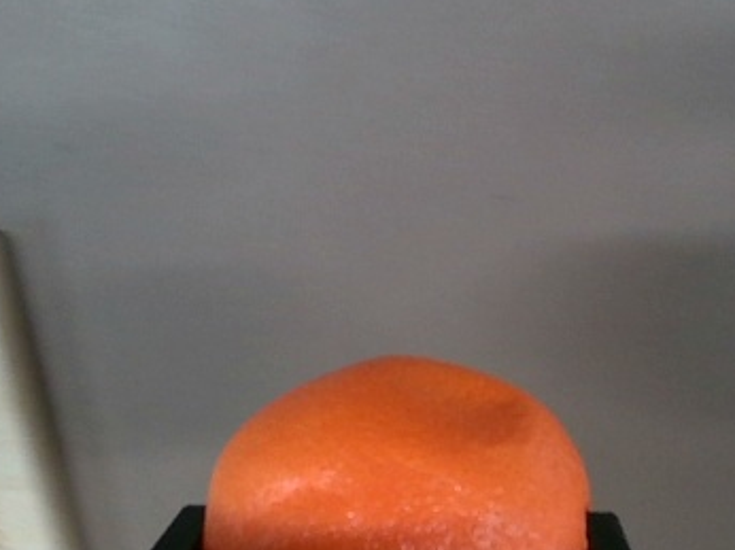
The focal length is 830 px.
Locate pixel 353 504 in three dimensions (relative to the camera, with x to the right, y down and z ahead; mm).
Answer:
(-2, 36, 129)

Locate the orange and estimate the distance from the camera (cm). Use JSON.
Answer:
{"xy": [400, 468], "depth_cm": 13.1}

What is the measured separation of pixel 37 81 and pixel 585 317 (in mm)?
221

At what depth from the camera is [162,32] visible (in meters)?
0.299

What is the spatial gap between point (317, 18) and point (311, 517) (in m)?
0.203

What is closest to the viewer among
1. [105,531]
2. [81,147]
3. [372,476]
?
[372,476]

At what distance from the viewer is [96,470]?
1.191 ft

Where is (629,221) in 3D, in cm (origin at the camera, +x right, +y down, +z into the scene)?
(9.5, -1.9, 28.9)

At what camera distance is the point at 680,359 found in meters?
0.302

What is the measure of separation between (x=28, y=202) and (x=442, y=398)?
0.238 meters

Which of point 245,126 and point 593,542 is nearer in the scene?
point 593,542

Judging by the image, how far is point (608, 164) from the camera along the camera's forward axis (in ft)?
0.934

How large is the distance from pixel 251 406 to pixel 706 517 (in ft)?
0.619

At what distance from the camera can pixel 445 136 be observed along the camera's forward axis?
0.292 meters

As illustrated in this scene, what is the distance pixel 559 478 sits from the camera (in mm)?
140

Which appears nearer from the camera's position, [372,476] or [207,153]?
[372,476]

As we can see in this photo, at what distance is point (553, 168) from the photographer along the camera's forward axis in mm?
289

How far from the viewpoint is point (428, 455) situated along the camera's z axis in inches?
5.23
